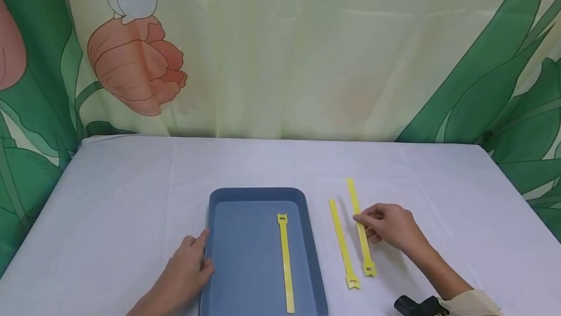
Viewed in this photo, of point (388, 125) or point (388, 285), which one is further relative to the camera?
point (388, 125)

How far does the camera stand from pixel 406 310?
0.43 metres

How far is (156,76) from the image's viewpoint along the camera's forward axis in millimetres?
644

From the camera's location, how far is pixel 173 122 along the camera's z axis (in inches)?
29.12

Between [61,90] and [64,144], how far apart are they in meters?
0.13

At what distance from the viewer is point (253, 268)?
0.49m

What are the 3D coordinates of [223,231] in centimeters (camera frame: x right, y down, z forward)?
(-10.9, 15.5, 54.3)

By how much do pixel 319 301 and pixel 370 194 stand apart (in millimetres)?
280

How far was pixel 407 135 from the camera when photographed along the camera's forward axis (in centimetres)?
81.5

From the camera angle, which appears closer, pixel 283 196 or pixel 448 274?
pixel 448 274

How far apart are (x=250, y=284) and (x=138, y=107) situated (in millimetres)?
498

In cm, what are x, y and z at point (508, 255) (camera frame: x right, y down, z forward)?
(42.1, 20.2, 58.2)

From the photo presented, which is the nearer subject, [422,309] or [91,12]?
[422,309]

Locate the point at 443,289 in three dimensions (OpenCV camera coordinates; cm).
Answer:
(22.3, 20.0, 42.0)

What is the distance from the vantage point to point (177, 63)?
0.62 meters

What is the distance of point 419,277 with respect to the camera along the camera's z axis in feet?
1.73

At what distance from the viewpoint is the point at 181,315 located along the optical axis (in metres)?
0.43

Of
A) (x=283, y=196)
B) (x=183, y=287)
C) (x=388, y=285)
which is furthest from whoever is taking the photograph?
(x=283, y=196)

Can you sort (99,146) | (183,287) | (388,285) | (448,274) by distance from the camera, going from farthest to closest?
1. (99,146)
2. (388,285)
3. (448,274)
4. (183,287)

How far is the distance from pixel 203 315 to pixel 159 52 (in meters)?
0.56

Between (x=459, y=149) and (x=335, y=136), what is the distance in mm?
319

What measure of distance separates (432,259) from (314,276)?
18.0 cm

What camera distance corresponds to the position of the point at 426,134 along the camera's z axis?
0.80 m
